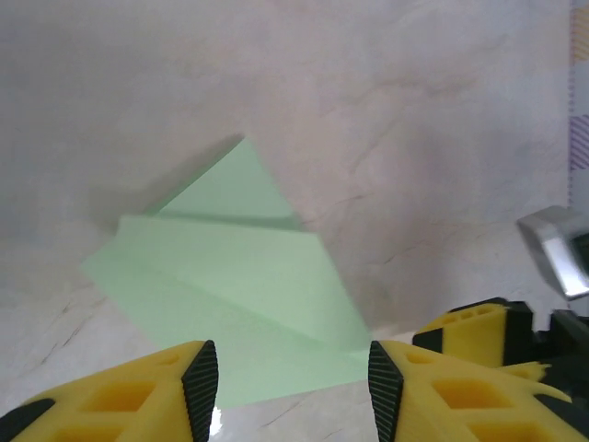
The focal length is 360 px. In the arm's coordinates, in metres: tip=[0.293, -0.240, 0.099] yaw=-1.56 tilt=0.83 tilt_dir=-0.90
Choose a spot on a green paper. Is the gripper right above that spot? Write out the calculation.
Green paper: at (236, 191)
Spot straight below the gripper: (164, 306)
Offset right in the image ≈ 0.036 m
Offset up in the image ≈ 0.052 m
Image right, in the arm's axes = (cos(yaw), sin(yaw)) = (cos(-1.56), sin(-1.56)) = (0.011, -1.000)
Image up, in the arm's axes = (-sin(yaw), cos(yaw)) = (1.000, 0.011)
Move = offset right × image right + offset up × image up = 0.036 × (0.011, -1.000) + 0.052 × (1.000, 0.011) = (0.052, -0.035) m
Target = tip + move = (0.293, -0.240) + (0.052, -0.035) = (0.345, -0.275) m
Length of the move = √(0.052² + (-0.035)²) = 0.063 m
Lined up (within 0.02 m)? 0.063 ≥ 0.02, so no
